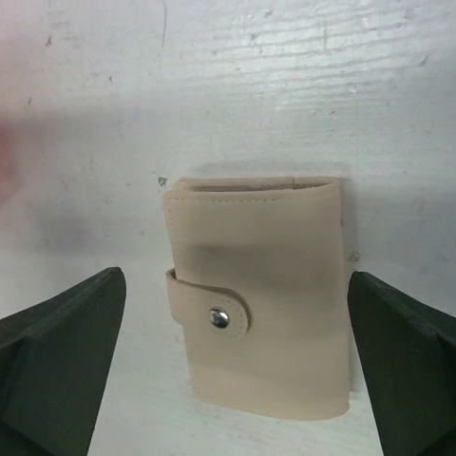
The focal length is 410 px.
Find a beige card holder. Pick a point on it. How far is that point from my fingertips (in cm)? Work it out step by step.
Where the fingertips would meet: at (235, 278), depth ≈ 14.9 cm
Beige card holder: at (256, 275), depth ≈ 16.5 cm
Forward = object depth − fingertip depth = 16.5 − 14.9 = 1.6 cm
Right of the fingertips ≈ 0.8 cm
Down from the fingertips ≈ 0.1 cm
Distance = √(forward² + right² + down²) = √(1.6² + 0.8² + 0.1²) = 1.8 cm
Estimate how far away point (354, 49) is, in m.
0.147
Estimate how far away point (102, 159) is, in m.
0.206
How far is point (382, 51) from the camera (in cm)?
14.4
